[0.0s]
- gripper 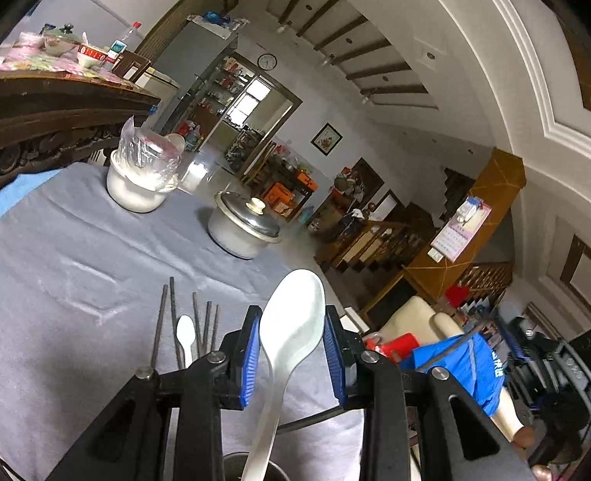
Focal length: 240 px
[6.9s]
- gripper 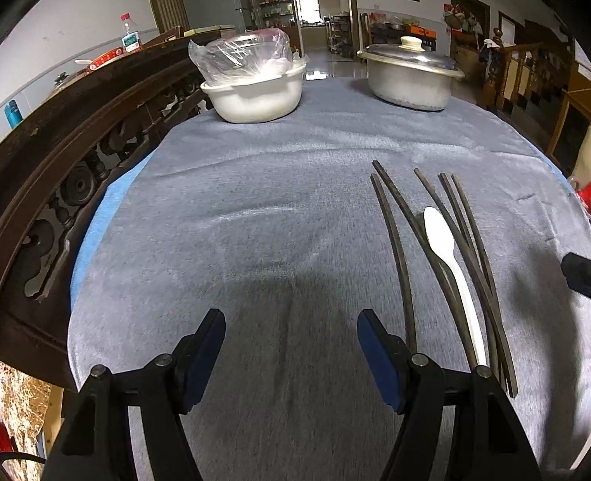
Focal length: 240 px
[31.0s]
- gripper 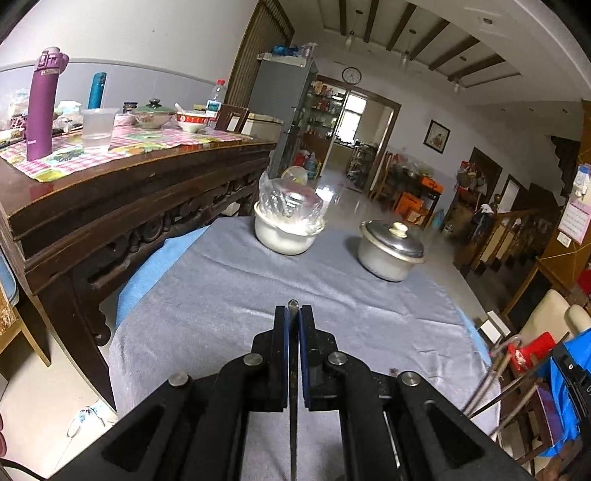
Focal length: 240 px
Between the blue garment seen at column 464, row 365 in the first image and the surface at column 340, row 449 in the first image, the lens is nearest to the surface at column 340, row 449 in the first image.
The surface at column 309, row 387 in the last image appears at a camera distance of 0.2 ft.
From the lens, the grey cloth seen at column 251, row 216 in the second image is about 0.7 ft away.
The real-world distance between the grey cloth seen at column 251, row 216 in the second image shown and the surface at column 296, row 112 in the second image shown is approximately 0.8 ft.
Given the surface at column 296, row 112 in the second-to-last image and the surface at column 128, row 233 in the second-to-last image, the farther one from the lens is the surface at column 296, row 112 in the second-to-last image.
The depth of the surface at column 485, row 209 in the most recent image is 7.7 ft.
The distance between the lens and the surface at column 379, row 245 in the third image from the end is 11.8 ft.
